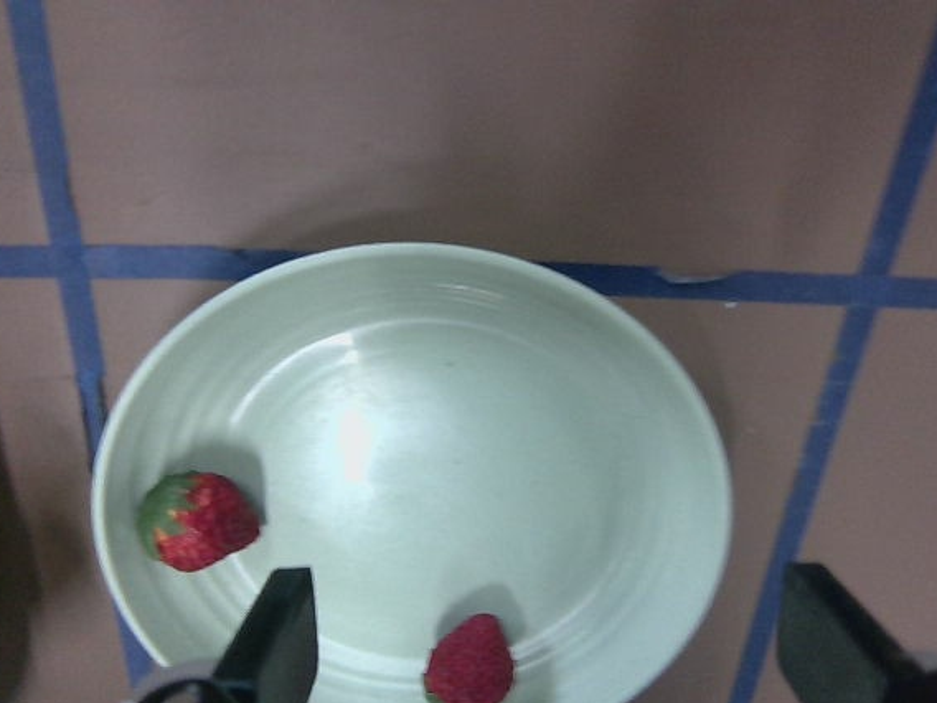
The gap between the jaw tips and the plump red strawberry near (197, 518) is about 4.9 inches.
